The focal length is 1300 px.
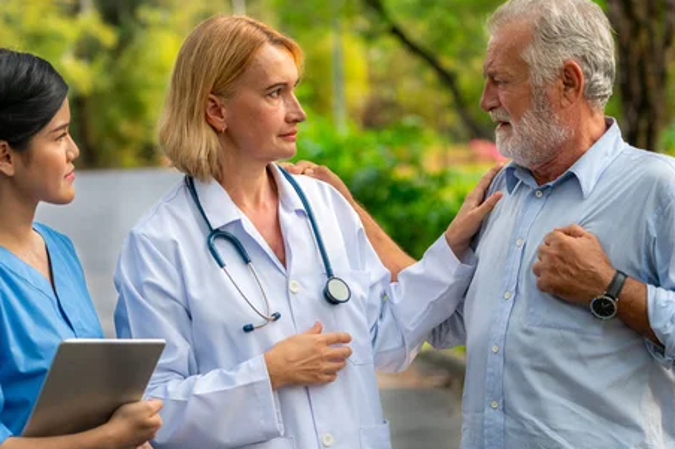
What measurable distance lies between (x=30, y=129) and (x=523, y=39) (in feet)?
4.04

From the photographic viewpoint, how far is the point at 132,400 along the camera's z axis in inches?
113

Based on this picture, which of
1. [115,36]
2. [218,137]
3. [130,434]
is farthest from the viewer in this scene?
[115,36]

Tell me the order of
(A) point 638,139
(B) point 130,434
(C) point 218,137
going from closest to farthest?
1. (B) point 130,434
2. (C) point 218,137
3. (A) point 638,139

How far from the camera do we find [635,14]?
1176cm

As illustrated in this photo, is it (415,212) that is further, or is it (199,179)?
(415,212)

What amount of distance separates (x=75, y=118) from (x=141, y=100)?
11.5ft

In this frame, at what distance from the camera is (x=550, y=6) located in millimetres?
3236

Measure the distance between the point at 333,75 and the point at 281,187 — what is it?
5139 centimetres

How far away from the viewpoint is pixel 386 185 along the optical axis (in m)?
14.8

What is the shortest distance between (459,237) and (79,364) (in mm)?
1278

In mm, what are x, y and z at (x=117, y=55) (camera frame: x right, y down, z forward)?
(-10279, -7874, 60691)

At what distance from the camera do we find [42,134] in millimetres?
2945

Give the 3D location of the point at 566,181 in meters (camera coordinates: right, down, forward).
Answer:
(0.58, -0.11, 3.31)

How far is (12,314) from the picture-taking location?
284cm

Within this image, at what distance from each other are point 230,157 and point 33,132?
618mm

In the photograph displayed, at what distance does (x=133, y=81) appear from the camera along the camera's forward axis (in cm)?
5796

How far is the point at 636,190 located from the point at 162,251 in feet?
3.82

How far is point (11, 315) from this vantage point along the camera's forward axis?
2.84 meters

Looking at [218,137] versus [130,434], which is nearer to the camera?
[130,434]

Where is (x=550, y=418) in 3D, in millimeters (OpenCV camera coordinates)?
(514, 469, 3137)

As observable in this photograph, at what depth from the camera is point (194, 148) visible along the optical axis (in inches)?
130

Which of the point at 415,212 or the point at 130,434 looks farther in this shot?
the point at 415,212
